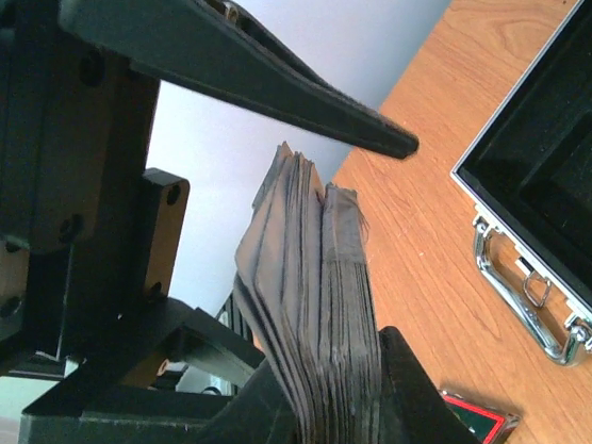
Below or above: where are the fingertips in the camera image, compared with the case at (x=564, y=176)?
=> Below
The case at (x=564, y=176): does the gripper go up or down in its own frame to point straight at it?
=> Down
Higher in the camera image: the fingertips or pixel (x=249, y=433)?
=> The fingertips
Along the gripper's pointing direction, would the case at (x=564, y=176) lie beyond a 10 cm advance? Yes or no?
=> Yes
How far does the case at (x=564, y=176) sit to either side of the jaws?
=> Right 144 mm
